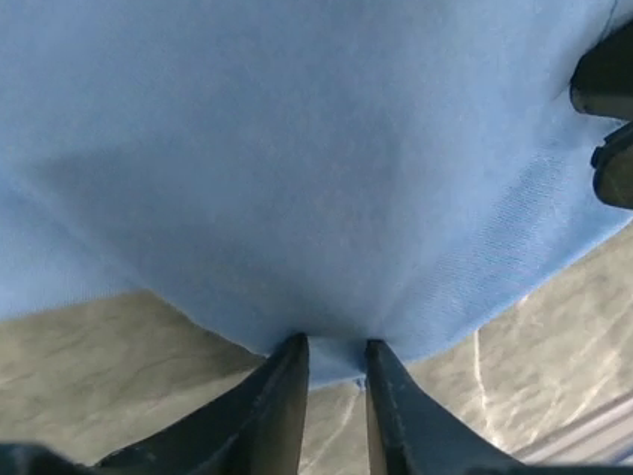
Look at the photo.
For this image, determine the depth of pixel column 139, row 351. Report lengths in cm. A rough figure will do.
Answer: 13 cm
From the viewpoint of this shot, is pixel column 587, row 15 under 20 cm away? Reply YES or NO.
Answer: YES
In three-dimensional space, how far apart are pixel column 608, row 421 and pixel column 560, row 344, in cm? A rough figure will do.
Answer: 10 cm
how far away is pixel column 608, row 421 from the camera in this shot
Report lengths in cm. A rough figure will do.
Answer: 28 cm
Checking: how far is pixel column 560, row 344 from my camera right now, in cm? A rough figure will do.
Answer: 21 cm
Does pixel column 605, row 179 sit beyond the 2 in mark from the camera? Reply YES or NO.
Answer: YES
